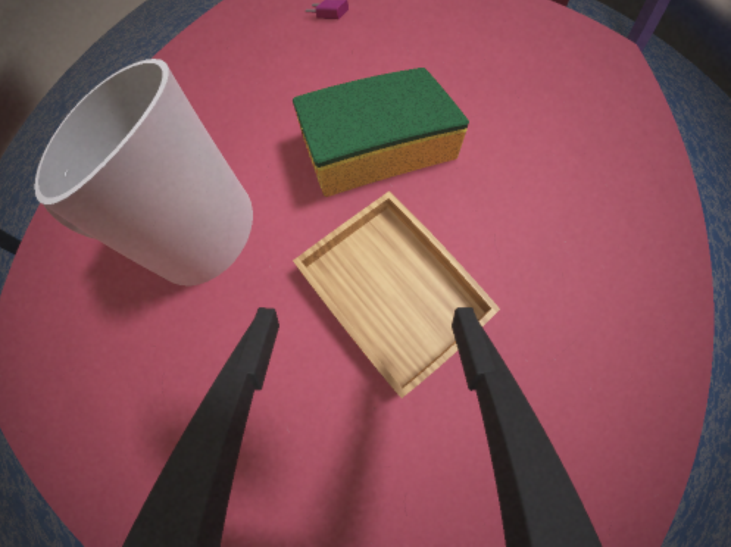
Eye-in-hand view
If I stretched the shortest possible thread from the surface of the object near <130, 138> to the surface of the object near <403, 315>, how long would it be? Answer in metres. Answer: Approx. 0.040 meters
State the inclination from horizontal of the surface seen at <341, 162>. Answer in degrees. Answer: Approx. 88°
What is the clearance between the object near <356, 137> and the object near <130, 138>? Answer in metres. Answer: Approx. 0.047 meters
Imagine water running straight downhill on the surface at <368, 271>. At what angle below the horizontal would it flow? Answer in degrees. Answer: Approx. 0°
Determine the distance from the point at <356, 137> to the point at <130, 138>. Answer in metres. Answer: Approx. 0.115 meters
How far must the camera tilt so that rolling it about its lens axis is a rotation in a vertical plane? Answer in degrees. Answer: Approx. 72°
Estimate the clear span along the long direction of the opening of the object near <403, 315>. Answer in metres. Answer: Approx. 0.083 meters
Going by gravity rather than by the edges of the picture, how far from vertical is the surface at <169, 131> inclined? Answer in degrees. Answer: Approx. 0°
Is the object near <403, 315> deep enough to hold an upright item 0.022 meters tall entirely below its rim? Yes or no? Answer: No
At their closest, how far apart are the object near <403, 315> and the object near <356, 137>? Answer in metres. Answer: Approx. 0.017 meters
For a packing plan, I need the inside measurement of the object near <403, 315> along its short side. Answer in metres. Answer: Approx. 0.061 meters
